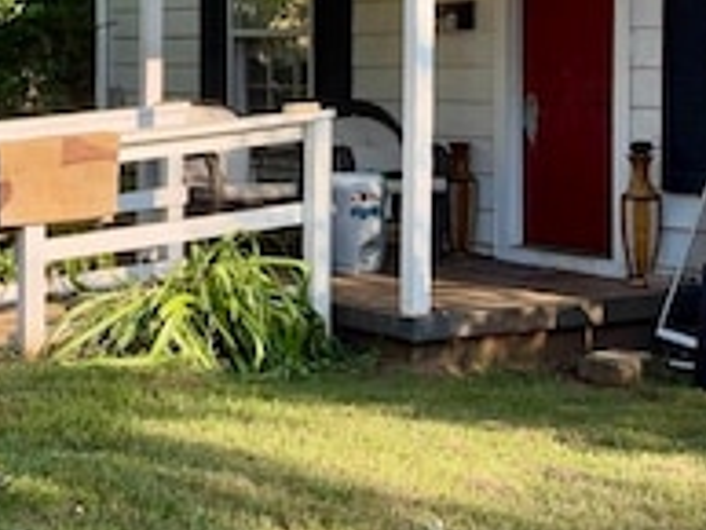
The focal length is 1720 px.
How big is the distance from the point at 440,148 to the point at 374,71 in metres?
0.79

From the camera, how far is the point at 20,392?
21.4 ft

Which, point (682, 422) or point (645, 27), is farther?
point (645, 27)

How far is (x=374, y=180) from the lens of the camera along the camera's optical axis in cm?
915

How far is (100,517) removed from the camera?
4.87 metres

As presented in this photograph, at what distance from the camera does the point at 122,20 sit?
1242cm

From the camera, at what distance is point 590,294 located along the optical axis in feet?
27.5

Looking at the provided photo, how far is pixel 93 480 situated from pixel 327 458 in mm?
899

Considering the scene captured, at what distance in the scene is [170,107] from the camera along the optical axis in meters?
9.31

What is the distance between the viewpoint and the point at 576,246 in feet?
30.5

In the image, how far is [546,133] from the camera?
931 cm

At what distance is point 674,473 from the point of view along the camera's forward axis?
5.93m

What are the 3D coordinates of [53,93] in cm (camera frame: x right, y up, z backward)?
(-221, 127, -1252)

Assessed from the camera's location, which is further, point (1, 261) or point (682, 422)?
point (1, 261)

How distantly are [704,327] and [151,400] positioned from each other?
248cm

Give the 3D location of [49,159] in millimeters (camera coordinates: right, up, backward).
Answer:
(-1297, 451, -7254)

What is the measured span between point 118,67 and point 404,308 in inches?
213

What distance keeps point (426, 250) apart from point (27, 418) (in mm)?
2260

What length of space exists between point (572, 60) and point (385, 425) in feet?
10.9

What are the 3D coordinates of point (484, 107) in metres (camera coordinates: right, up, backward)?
(0.71, 0.87, -9.54)
